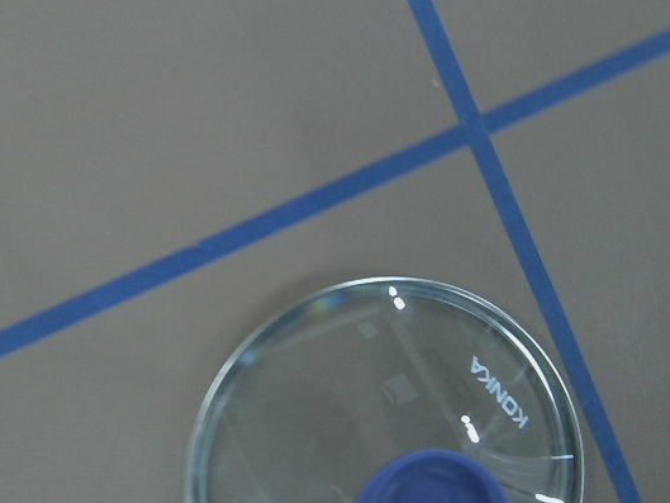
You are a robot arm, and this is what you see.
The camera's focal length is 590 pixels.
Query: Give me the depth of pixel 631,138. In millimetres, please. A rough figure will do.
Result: 277 mm
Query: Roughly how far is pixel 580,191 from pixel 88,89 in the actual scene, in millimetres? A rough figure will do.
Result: 221 mm
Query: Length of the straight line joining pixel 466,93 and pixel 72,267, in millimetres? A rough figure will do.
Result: 185 mm
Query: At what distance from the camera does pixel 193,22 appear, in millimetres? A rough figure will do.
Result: 241 mm
